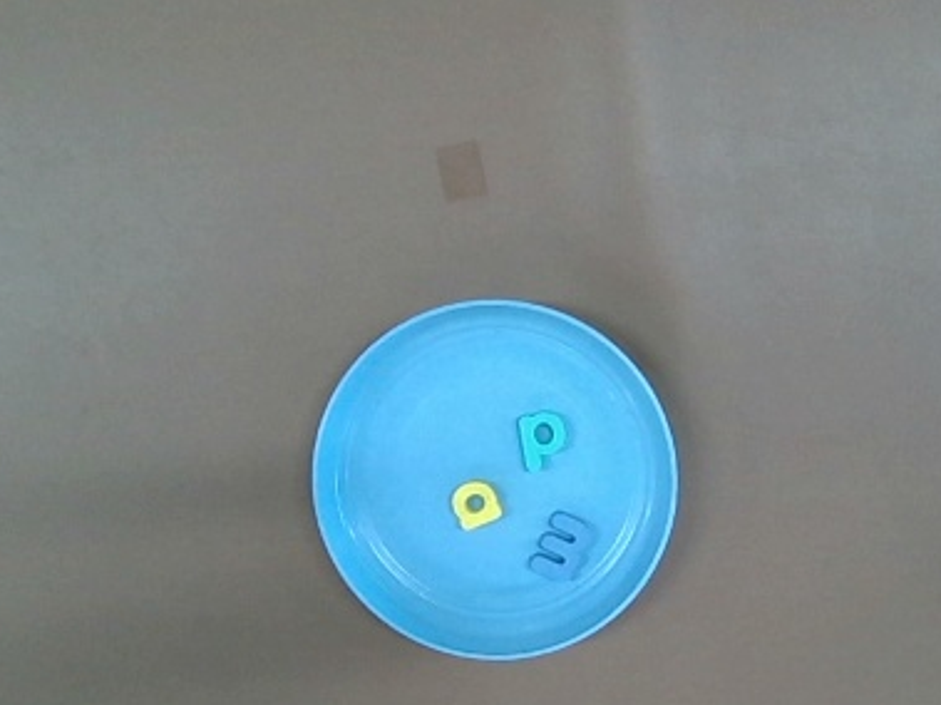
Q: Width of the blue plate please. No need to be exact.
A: about 200 millimetres
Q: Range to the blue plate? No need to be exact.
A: about 542 millimetres
